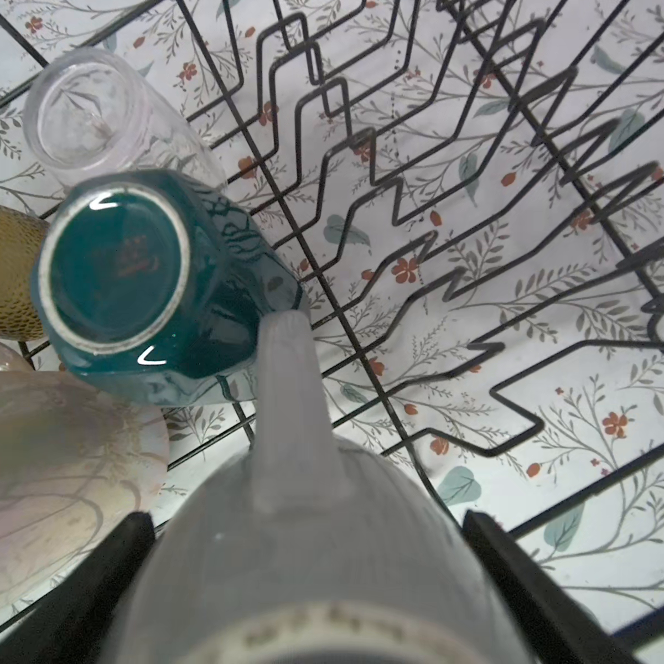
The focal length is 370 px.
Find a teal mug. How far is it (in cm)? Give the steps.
Pixel: (160, 275)
Endpoints: (103, 390), (222, 196)
Size in pixels = sqrt((222 - 103)^2 + (390 - 196)^2) = 228 px
Real size ≈ 6.8 cm
Distance = focal length * real size / size in pixels = 370 * 6.8 / 228 = 11.0 cm
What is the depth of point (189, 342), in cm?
10.8
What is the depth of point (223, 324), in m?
0.117
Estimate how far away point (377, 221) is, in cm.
24.1
